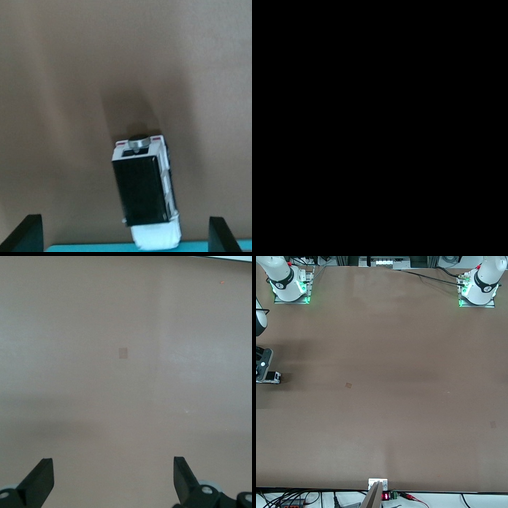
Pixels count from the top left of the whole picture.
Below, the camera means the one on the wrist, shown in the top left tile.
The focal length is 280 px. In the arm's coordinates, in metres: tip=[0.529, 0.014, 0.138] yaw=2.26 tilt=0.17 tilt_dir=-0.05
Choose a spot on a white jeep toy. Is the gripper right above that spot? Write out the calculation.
White jeep toy: at (146, 191)
Where the gripper would land: (146, 161)
Gap right in the image: about 0.000 m
Gap up in the image: about -0.030 m
Image right, in the arm's axes = (cos(yaw), sin(yaw)) = (cos(2.26), sin(2.26)) = (-0.636, 0.772)
Image up, in the arm's axes = (-sin(yaw), cos(yaw)) = (-0.772, -0.636)
Move = gap right * image right + gap up * image up = 0.000 * (-0.636, 0.772) + (-0.030) * (-0.772, -0.636) = (0.023, 0.019) m
Target = tip + move = (0.529, 0.014) + (0.023, 0.019) = (0.552, 0.033) m
Distance to move = sqrt(0.023^2 + 0.019^2) = 0.030 m
Lined up (within 0.02 m)? 0.030 >= 0.02, so no
